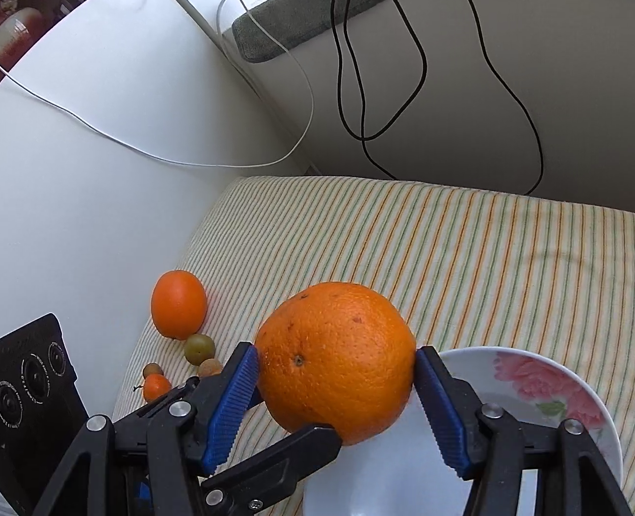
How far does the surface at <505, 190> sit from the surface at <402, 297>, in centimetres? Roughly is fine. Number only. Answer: 28
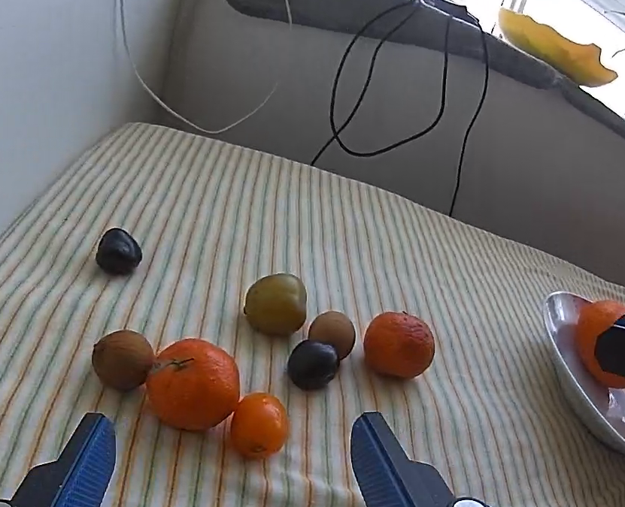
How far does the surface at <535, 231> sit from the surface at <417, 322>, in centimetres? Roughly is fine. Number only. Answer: 49
